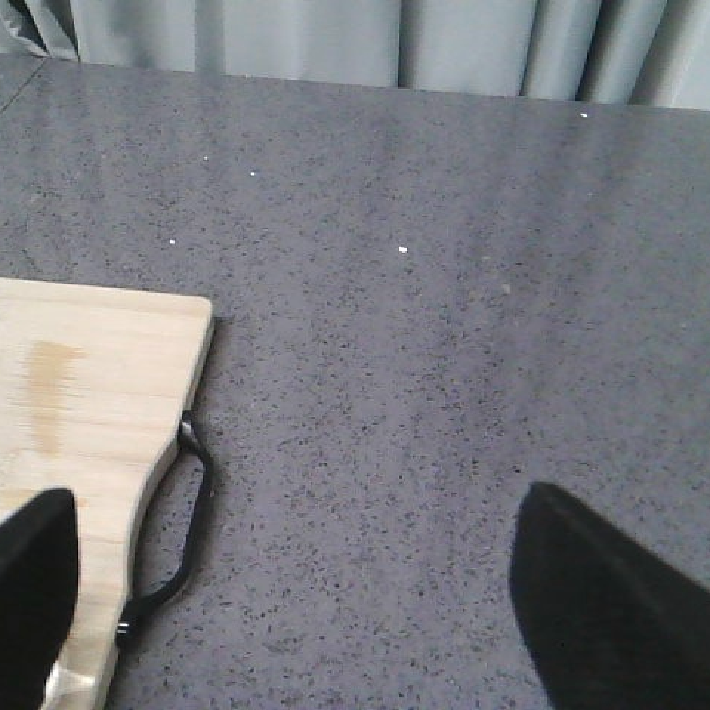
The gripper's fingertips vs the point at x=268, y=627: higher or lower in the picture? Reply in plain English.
In the picture, the gripper's fingertips appear higher than the point at x=268, y=627.
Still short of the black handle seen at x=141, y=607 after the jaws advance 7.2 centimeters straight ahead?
yes
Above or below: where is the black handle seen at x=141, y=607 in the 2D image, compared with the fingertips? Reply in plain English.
In the 2D image, the black handle seen at x=141, y=607 is below the fingertips.
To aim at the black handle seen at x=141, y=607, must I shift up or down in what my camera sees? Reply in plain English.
Go down.
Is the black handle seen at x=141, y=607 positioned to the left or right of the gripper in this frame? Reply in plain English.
That's left.
